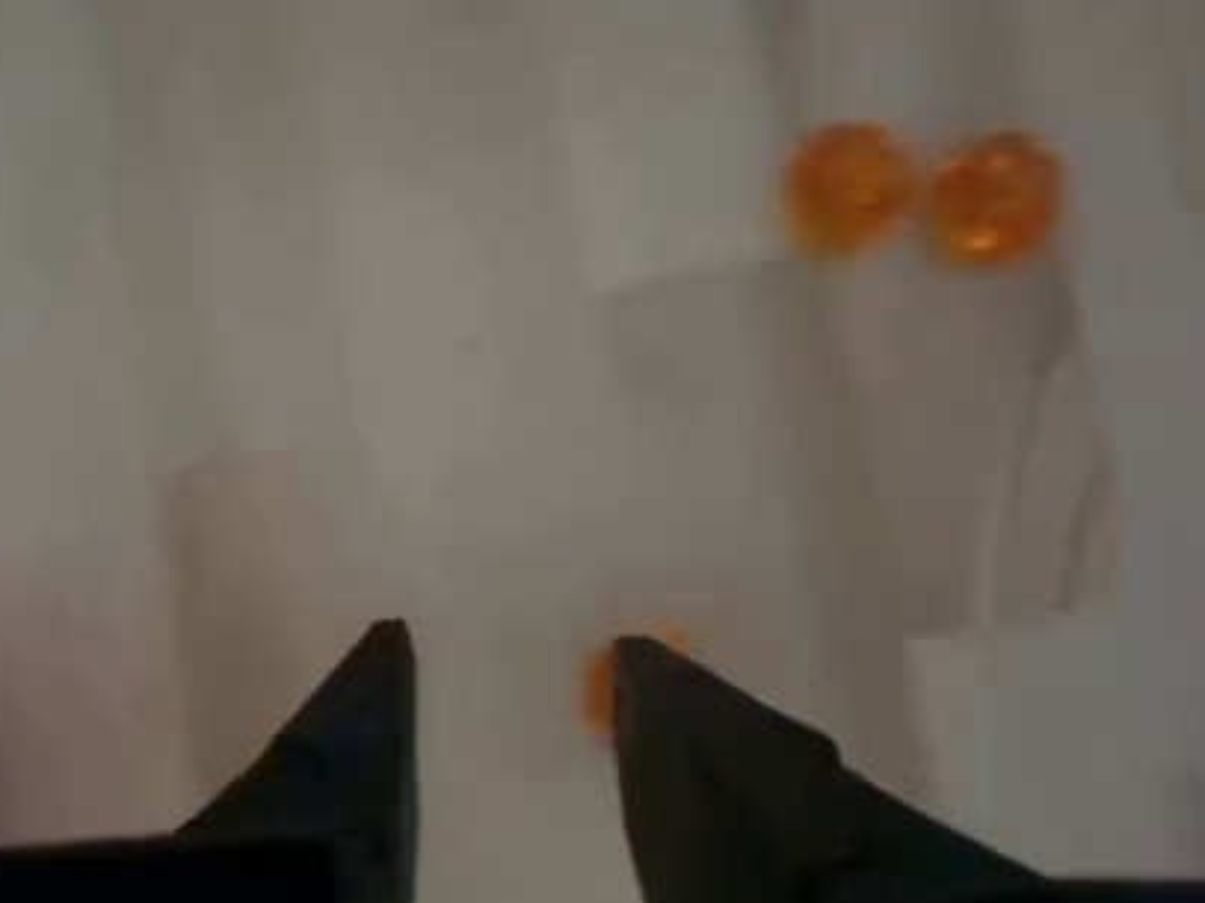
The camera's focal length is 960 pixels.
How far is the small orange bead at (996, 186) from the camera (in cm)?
18.8
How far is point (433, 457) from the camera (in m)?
0.195
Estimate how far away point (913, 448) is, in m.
0.189
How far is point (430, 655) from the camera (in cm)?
19.3
